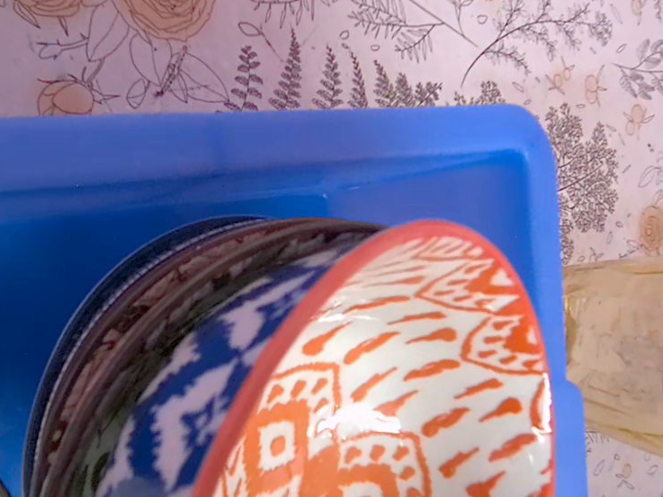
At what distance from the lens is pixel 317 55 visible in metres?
0.253

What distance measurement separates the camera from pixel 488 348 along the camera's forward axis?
0.134 m

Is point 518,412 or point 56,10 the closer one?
point 518,412

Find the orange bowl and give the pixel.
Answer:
[365,483]

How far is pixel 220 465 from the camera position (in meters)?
0.065

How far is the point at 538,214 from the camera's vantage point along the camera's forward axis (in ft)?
0.595

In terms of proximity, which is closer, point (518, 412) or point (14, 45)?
point (518, 412)

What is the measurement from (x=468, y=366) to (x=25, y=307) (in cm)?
13.3

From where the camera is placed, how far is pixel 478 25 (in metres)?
0.309

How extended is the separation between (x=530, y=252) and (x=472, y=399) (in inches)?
2.27

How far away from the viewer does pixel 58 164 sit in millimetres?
102

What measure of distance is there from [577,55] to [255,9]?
0.675 feet

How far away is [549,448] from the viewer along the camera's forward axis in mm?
143

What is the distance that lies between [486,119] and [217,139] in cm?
8.0

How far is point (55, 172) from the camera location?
10.1cm

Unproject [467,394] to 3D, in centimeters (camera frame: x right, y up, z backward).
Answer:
(2.9, -3.1, -13.9)

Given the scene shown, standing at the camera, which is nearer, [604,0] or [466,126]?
[466,126]

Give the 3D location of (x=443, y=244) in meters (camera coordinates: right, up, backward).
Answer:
(0.019, 0.000, -0.113)
